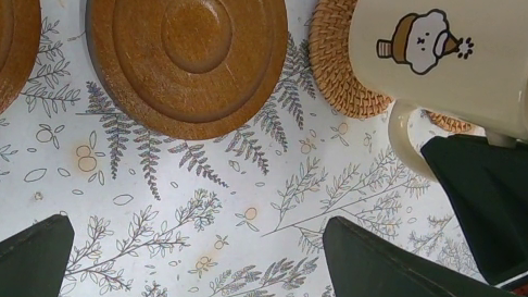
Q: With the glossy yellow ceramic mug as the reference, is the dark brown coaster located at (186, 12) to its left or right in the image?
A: left
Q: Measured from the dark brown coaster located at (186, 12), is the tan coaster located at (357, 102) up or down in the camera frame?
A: down
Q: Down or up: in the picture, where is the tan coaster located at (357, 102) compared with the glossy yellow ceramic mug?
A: down
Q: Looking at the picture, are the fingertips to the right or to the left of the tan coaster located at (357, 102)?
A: left
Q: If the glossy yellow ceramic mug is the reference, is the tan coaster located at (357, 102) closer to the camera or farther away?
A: farther
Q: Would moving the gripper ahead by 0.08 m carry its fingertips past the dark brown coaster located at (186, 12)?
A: no
